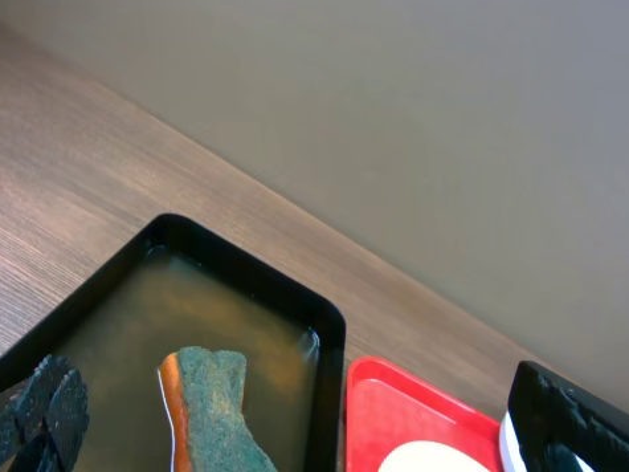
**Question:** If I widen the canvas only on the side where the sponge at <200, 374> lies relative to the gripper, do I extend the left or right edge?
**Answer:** Left

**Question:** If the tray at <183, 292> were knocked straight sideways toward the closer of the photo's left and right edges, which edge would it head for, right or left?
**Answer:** Left

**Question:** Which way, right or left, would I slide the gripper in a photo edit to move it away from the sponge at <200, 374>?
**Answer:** Right

